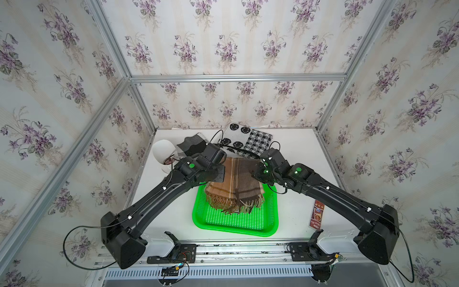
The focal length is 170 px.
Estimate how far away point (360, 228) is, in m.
0.435
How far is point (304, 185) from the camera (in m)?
0.508
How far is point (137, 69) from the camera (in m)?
0.937
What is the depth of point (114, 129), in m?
0.894
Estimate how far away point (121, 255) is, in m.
0.381
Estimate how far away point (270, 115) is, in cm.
121.0
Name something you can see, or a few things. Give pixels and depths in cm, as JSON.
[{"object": "small circuit board", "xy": [169, 270], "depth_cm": 72.1}]
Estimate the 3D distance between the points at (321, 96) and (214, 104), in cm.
67.6
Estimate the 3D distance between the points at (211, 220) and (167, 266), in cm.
24.9
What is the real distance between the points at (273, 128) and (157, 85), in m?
0.811
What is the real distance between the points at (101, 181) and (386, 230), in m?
1.008
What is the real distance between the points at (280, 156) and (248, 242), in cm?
45.2
